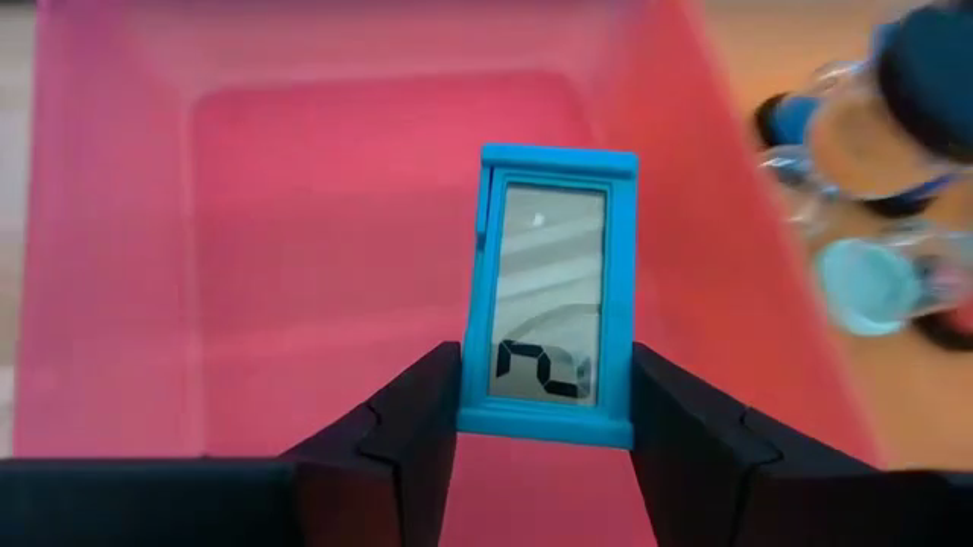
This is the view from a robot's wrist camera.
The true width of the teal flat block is 3 centimetres.
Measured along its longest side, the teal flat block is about 6 centimetres.
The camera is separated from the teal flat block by 10 centimetres.
